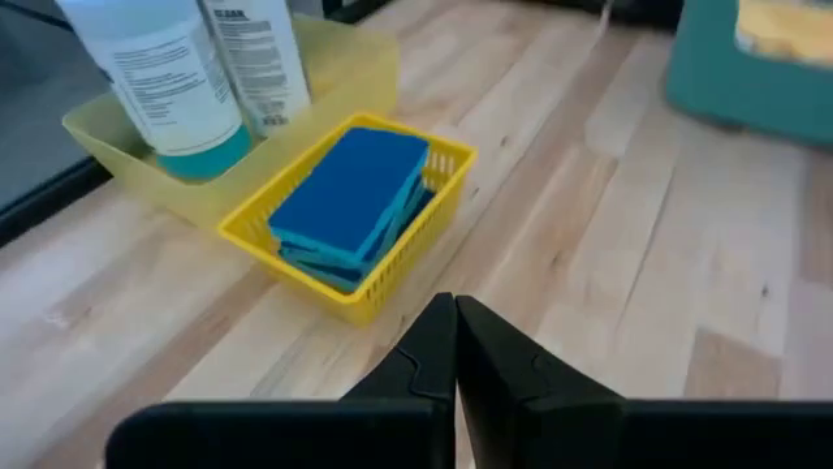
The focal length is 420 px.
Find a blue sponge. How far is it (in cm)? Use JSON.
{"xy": [340, 210], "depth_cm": 25.9}
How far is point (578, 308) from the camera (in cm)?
28.6
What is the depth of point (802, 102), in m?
0.35
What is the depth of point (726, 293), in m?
0.29
